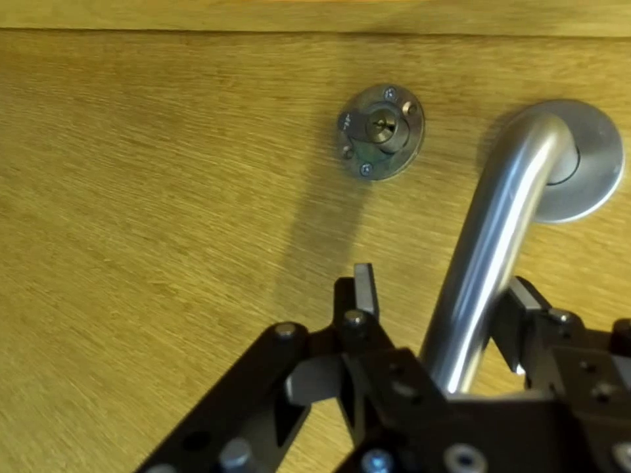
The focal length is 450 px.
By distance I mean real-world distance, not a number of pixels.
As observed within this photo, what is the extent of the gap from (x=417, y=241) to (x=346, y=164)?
5.7 cm

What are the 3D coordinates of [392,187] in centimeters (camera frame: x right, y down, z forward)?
(3.8, -2.4, 21.9)

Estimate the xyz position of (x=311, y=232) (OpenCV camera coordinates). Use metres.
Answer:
(-0.002, -0.002, 0.245)

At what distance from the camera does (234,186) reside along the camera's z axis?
0.925 ft

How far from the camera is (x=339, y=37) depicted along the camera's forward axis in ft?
0.807

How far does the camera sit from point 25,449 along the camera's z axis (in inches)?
15.48

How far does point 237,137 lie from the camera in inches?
11.21

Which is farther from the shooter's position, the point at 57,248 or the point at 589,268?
the point at 57,248

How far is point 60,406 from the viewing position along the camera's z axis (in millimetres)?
369

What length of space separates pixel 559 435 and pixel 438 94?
16.7 cm

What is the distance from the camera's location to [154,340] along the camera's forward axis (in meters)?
0.311

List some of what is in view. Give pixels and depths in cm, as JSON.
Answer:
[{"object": "round metal lock cylinder", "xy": [382, 131], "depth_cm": 20.3}]

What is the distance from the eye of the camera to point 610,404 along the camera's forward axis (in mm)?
80

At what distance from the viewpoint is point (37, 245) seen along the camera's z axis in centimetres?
41.8

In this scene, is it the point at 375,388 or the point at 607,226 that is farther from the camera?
the point at 607,226

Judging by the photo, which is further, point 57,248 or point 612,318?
point 57,248

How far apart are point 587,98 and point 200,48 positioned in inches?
9.71

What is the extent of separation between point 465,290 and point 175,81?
0.891 ft
